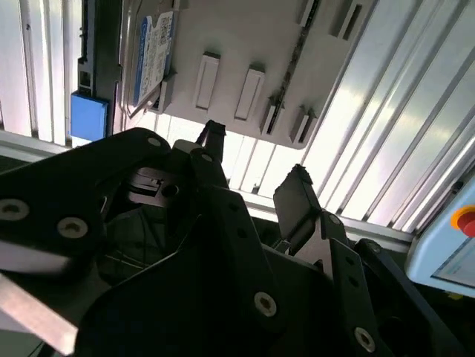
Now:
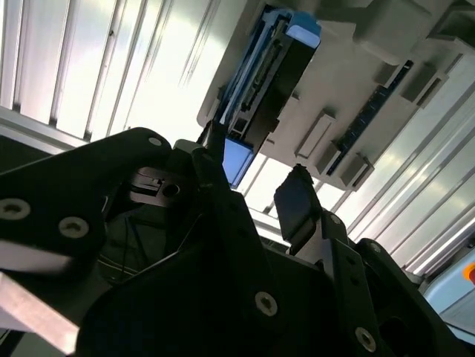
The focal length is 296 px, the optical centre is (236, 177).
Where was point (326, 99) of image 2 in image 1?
[250, 53]
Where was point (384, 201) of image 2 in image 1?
[348, 155]
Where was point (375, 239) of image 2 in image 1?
[350, 198]
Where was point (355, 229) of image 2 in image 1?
[325, 190]
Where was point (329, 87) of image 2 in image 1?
[249, 39]
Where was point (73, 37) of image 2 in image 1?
out of view
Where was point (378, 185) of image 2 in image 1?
[336, 138]
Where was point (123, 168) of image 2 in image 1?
on the gripper
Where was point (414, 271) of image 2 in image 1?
[403, 228]
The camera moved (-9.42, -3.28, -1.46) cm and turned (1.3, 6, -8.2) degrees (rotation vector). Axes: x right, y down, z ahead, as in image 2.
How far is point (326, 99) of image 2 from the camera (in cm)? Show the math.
In image 1: (250, 53)
Lens distortion: small
With the camera's turn undone = (250, 53) rotated by (-1.3, -6, 8.2) degrees = (236, 62)
Shift in x = 236 - 326 = -90 px
Pixels from centre = 236 - 236 = 0 px
Depth = (focal length * move right - pixels from centre * move ahead) / shift = (296 * (-9.42) - 0 * (-1.46)) / (-90) = (-2788.32 - 0) / (-90) = -2788.32 / (-90) = 31.0 cm
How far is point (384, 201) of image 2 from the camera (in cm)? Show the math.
In image 1: (348, 155)
Lens distortion: small
With the camera's turn undone = (348, 155) rotated by (-1.3, -6, 8.2) degrees = (315, 176)
Shift in x = 315 - 384 = -69 px
Pixels from centre = 315 - 236 = 79 px
Depth = (focal length * move right - pixels from centre * move ahead) / shift = (296 * (-9.42) - 79 * (-1.46)) / (-69) = (-2788.32 - (-115.34)) / (-69) = -2672.98 / (-69) = 38.7 cm
